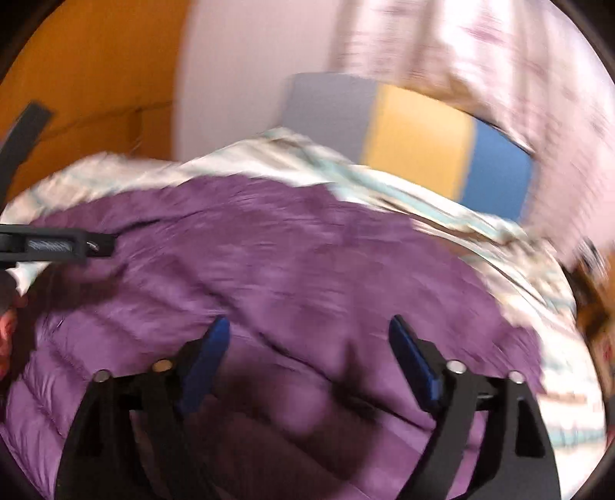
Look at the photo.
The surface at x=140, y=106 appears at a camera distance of 916 mm.
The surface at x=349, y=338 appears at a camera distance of 152 mm.
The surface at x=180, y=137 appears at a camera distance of 1361 mm.
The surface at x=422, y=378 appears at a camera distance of 68 mm.
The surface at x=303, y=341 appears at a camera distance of 147 mm.
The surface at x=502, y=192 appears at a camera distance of 706 mm.
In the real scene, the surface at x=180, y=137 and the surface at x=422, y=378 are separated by 1848 mm, point to point.
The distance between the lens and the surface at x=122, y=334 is 116 mm.
